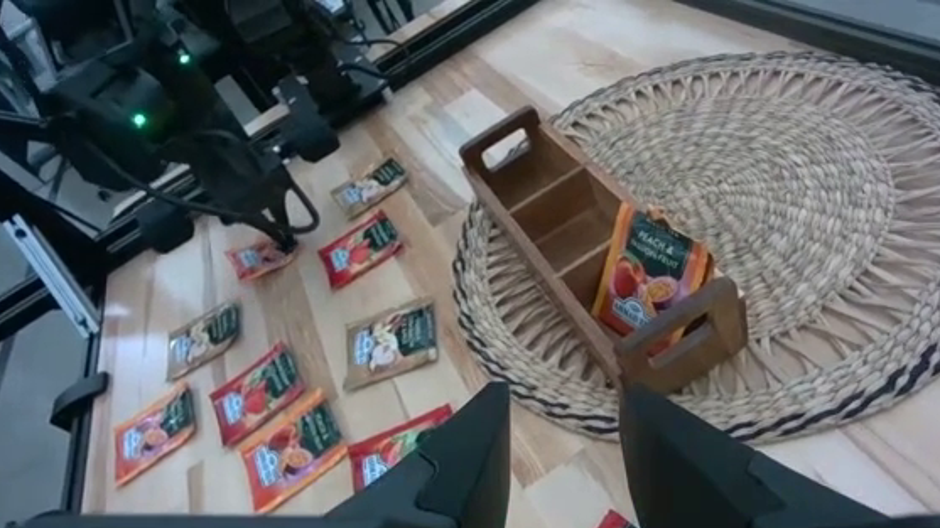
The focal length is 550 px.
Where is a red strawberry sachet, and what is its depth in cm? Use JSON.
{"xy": [370, 243], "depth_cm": 51.2}
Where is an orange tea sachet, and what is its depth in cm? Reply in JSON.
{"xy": [659, 264], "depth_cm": 30.5}
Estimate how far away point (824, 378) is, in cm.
29.4
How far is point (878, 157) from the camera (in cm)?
36.7
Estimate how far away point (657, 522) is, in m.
0.086
